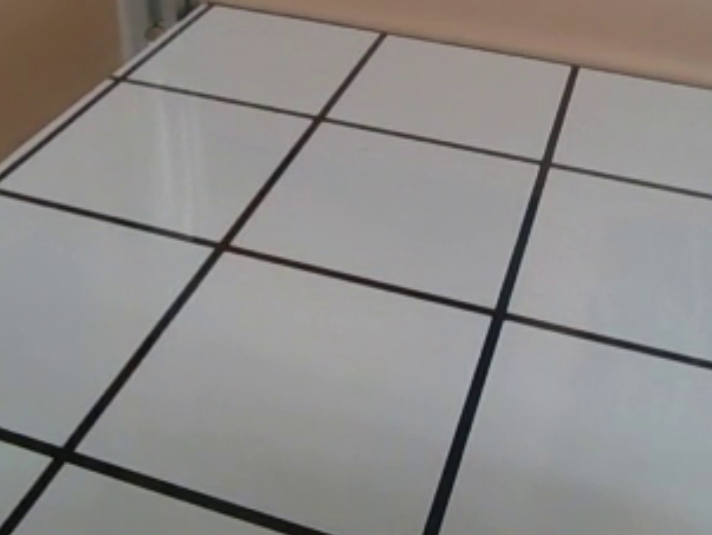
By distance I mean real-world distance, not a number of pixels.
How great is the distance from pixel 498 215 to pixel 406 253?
0.045 metres

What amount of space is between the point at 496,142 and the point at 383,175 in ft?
0.188

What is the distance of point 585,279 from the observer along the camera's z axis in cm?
32.8

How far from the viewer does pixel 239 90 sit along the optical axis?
43.0 cm

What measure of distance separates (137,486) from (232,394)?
0.132ft

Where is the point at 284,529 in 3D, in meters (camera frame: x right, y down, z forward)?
(-0.018, 0.066, 0.243)

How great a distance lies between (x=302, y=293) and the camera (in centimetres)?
31.6

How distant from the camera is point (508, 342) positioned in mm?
301

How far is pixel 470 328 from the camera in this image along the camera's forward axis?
305mm

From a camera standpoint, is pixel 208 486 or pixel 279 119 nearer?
pixel 208 486

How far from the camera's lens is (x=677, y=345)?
303mm

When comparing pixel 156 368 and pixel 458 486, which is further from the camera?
pixel 156 368

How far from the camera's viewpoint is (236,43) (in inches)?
18.61

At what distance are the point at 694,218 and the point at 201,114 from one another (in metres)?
0.212

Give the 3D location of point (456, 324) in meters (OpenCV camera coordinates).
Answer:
(0.032, 0.018, 0.307)

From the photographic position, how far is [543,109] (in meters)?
0.426

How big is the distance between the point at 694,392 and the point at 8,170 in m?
0.266

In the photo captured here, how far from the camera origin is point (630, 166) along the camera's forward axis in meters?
0.389

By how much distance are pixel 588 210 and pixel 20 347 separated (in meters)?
0.211

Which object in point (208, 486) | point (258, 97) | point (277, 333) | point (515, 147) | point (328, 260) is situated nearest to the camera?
point (208, 486)

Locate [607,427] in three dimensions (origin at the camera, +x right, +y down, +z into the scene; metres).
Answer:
(0.072, 0.046, 0.274)

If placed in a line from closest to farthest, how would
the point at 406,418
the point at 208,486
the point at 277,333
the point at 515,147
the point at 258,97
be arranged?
the point at 208,486, the point at 406,418, the point at 277,333, the point at 515,147, the point at 258,97

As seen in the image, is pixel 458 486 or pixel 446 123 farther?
pixel 446 123
